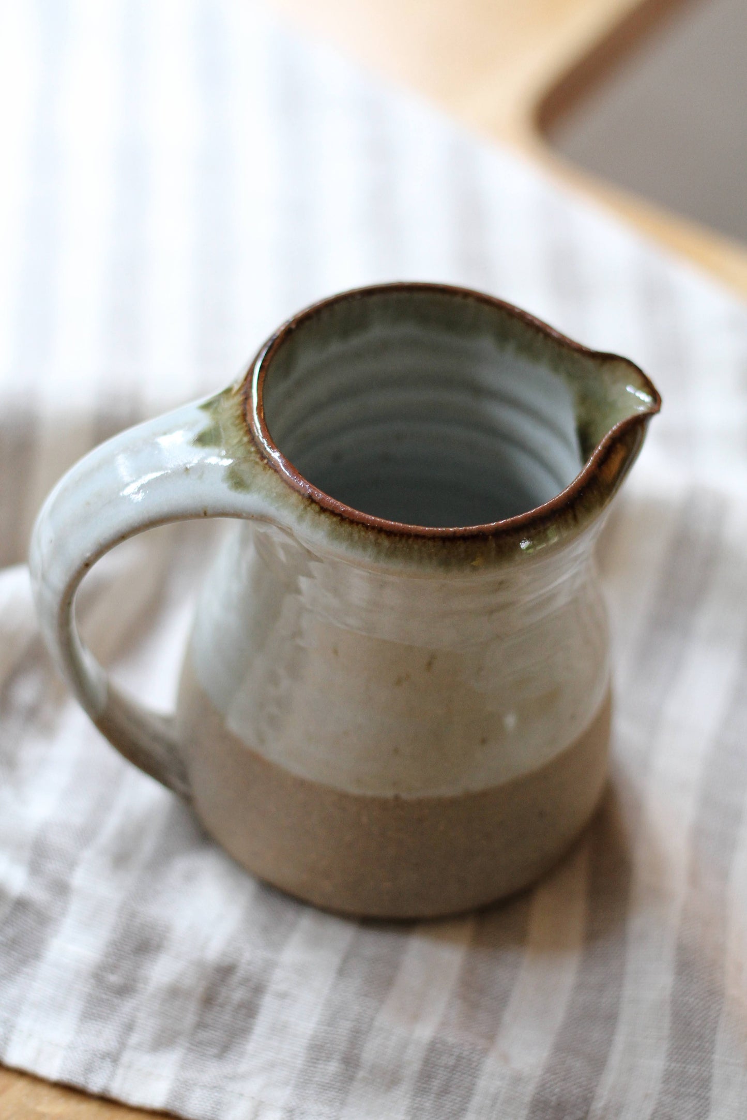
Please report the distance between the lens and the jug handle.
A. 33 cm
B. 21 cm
A

